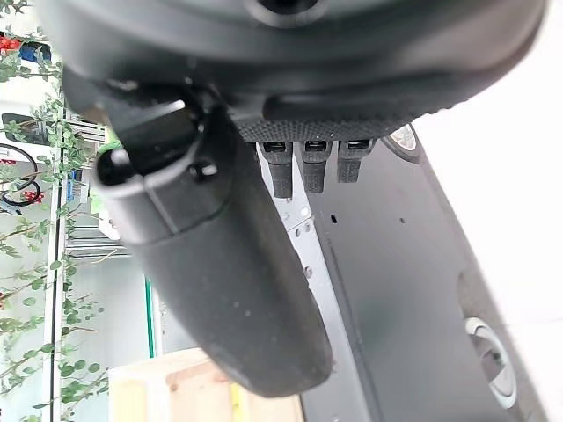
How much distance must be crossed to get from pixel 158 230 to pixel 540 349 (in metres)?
0.642

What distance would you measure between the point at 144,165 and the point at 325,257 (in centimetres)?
29.0

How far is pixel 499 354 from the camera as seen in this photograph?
18.58 inches

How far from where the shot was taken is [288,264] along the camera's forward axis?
0.080 m

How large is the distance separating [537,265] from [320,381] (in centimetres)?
55.8

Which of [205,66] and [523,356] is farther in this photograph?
[523,356]

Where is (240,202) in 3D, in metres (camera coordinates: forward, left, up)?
(0.064, 0.009, 0.004)

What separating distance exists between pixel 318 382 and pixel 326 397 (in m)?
0.220

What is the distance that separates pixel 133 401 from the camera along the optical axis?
0.539 metres

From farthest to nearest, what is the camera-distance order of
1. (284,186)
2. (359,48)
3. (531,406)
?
(531,406) > (284,186) > (359,48)

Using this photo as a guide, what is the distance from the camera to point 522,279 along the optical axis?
0.461 meters

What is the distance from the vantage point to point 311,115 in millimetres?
61

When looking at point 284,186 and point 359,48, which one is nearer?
point 359,48

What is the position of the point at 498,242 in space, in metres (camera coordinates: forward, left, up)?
(0.491, -0.416, -0.040)

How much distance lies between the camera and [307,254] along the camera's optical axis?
12.47 inches

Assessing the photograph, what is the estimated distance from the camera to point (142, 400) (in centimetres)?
54.6

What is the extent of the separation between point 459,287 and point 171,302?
576 mm

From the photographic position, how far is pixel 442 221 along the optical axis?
56.0 centimetres

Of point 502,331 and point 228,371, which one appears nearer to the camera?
point 228,371

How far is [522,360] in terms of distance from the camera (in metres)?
0.452

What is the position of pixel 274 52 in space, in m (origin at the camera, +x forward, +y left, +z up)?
(0.045, 0.000, 0.029)

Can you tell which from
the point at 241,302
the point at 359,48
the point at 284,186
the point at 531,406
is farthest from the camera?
the point at 531,406
